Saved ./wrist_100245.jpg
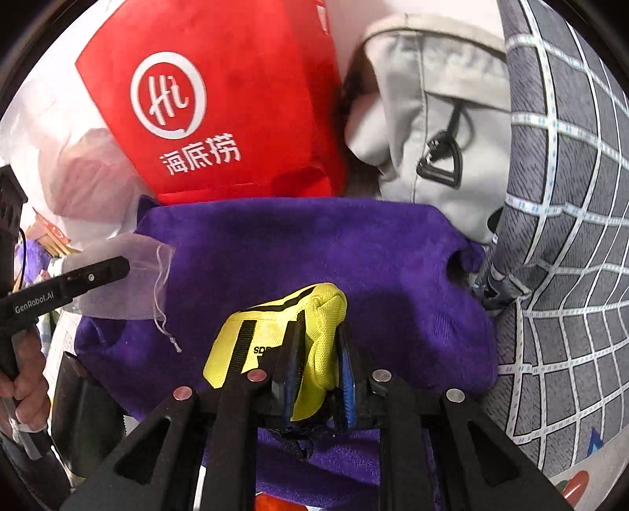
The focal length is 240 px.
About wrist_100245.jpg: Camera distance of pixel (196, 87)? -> Depth: 12.3 cm.
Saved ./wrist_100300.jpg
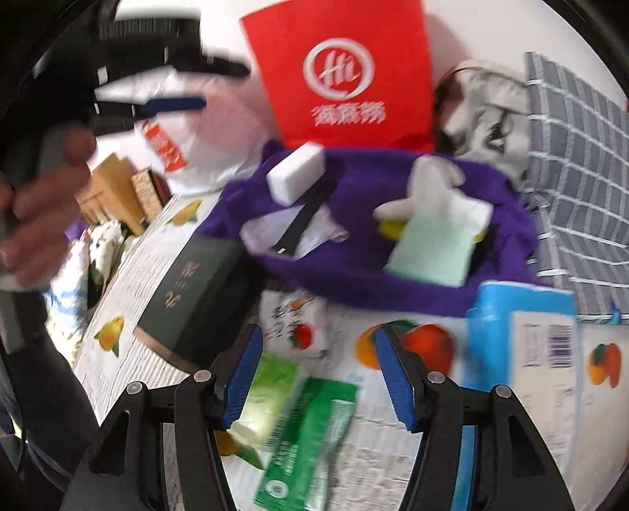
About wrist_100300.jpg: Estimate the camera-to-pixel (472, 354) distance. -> It's roughly 14.1 cm from the lens.
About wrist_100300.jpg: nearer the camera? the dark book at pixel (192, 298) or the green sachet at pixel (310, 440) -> The green sachet, I think.
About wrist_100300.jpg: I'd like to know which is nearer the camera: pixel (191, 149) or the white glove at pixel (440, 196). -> The white glove at pixel (440, 196), by the look of it.
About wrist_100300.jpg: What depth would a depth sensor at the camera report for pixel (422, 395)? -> It's 6.8 cm away.
